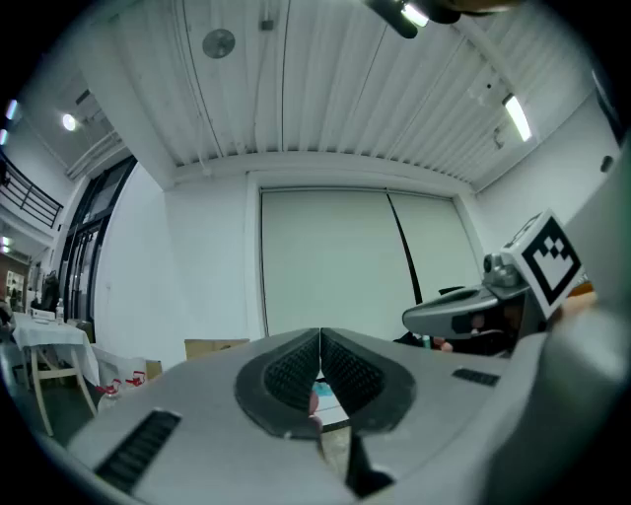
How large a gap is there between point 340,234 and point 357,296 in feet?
2.313

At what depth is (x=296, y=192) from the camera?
5.823 feet

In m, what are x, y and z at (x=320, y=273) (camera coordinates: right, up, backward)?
(0.044, -0.215, -1.476)

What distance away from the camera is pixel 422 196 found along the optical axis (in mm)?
2160

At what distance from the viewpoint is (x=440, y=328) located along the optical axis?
116 mm

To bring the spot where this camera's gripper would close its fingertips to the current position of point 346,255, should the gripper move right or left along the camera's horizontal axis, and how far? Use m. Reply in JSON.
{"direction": "right", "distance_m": 0.317}

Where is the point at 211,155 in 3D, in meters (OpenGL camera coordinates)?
(-1.306, 1.209, -1.422)

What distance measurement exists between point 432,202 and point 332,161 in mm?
1922

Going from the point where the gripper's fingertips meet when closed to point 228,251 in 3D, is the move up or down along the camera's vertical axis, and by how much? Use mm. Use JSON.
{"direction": "up", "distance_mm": 65}

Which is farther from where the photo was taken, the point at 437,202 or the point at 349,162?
the point at 437,202

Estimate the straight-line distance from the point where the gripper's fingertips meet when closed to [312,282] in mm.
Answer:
1347

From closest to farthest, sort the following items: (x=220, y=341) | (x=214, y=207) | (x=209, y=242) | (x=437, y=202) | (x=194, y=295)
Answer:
(x=220, y=341), (x=194, y=295), (x=209, y=242), (x=214, y=207), (x=437, y=202)

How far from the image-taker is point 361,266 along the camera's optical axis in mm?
1570

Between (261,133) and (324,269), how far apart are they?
64.93 inches

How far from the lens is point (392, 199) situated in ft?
6.553

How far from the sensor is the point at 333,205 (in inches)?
70.35

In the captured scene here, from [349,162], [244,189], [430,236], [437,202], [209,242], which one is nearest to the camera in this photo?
[209,242]

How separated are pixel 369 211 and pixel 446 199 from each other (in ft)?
6.565

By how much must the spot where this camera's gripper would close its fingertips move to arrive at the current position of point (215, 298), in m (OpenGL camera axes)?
(-0.866, -0.338, -0.979)

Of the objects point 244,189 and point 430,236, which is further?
point 430,236

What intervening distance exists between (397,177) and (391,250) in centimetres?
110.5

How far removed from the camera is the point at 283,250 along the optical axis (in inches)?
59.07

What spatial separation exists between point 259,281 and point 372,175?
188.5 centimetres

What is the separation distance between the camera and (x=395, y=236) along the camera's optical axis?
70.61 inches

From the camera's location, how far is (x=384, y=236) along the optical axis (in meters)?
1.755

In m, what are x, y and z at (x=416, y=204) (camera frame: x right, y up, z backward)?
(1.601, 0.765, -2.058)

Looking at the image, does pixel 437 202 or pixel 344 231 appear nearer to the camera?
pixel 344 231
